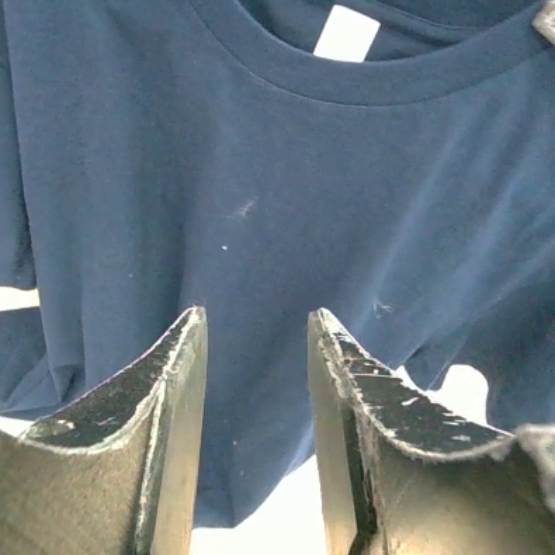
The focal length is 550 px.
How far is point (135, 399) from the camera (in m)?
0.086
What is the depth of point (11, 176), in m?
0.356
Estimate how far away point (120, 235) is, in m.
0.361
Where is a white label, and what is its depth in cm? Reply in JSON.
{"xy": [350, 33], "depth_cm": 27.4}
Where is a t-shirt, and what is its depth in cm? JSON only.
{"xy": [162, 156], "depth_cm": 32.9}
